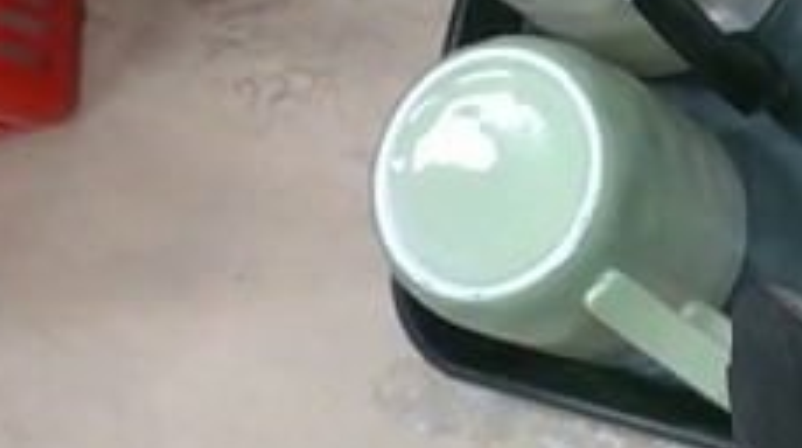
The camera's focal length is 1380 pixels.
### If the pale green ceramic mug were pushed sideways toward the image's nearest edge, would it go right or left?
right

### Which way should a virtual pan shift the view, left or right, so that the pale green ceramic mug drifts toward the edge?
left

